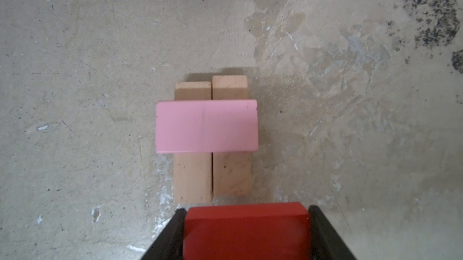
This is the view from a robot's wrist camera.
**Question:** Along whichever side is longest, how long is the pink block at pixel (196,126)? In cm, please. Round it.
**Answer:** 6 centimetres

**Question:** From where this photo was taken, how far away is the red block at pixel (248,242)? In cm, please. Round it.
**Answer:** 8 centimetres

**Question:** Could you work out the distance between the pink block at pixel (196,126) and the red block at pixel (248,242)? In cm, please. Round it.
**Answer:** 6 centimetres

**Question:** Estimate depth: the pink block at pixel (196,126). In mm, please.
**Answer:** 112 millimetres

